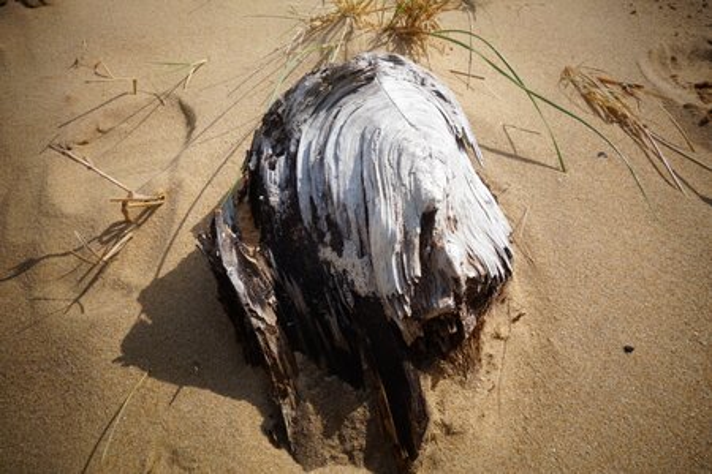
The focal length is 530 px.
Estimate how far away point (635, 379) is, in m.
0.481
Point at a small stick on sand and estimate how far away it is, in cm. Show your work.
Pixel: (124, 201)
Edge pixels: (51, 144), (155, 206)
Size in the image = √((155 − 51)² + (206 − 144)²) = 121 px
Physical size ≈ 13.1 cm
Distance from the camera = focal length × physical size ÷ size in the image = 530 × 13.1 ÷ 121 = 57.4 cm
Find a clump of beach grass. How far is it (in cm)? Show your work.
Pixel: (625, 112)
Edge pixels: (565, 67), (709, 169)
Size in the image = √((709 − 565)² + (169 − 67)²) = 176 px
Physical size ≈ 21.9 cm
Distance from the camera = focal length × physical size ÷ size in the image = 530 × 21.9 ÷ 176 = 65.9 cm
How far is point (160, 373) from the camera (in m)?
0.480
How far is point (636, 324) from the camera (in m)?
0.507
